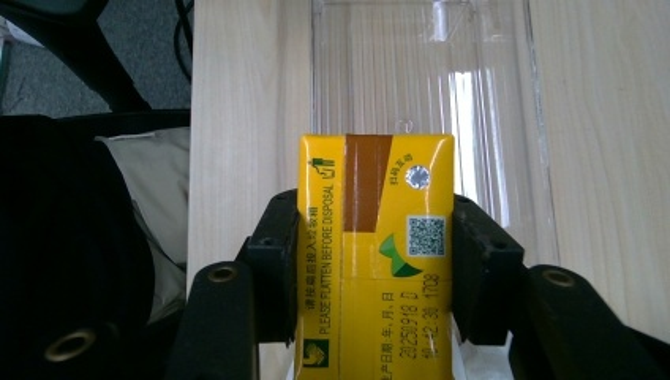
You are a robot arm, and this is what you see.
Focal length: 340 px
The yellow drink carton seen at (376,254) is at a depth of 74 mm.
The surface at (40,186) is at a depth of 323 mm.
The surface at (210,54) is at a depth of 317 mm.
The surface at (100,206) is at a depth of 353 mm.
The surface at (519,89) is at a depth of 314 mm.
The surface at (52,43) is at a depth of 376 mm.
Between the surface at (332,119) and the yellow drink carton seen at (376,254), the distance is 246 mm.
